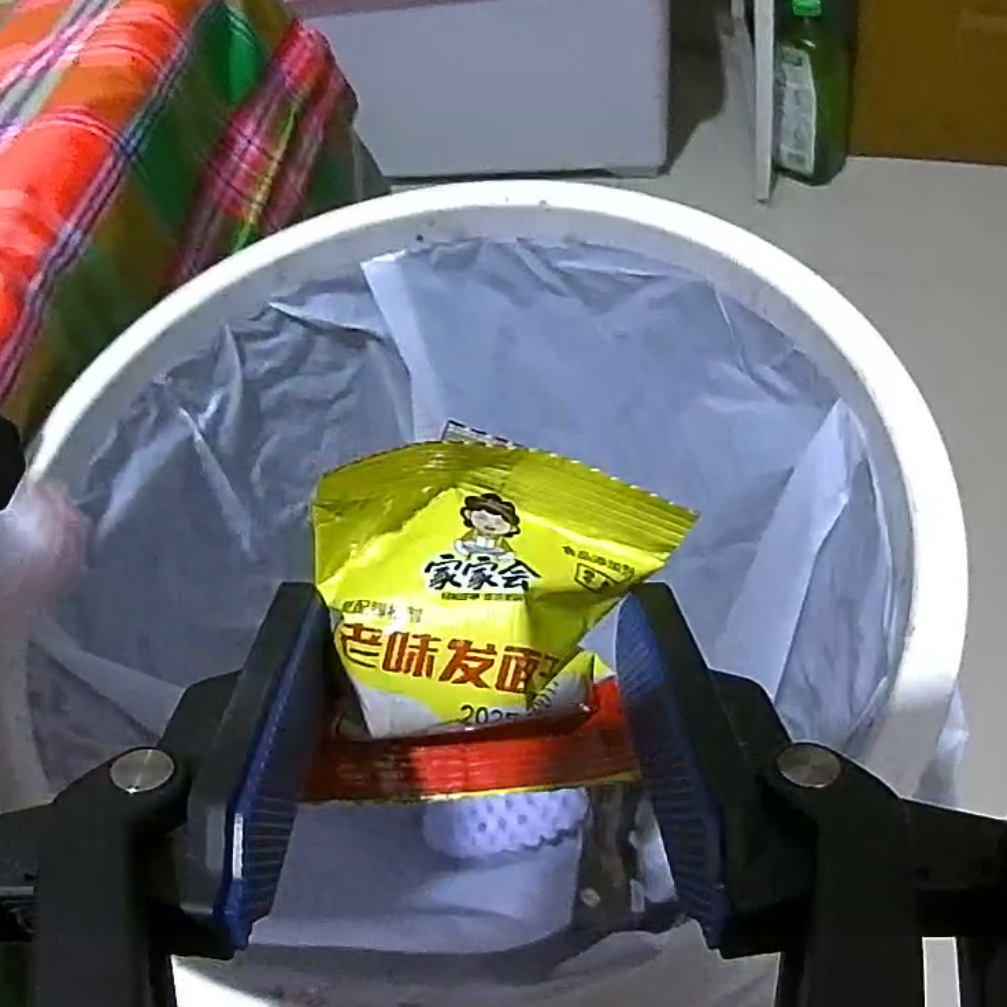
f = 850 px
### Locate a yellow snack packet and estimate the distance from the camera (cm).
(488, 596), 10.8 cm

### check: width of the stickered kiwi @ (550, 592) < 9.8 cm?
I can't spot any stickered kiwi.

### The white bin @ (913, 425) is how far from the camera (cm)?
Around 17.2 cm.

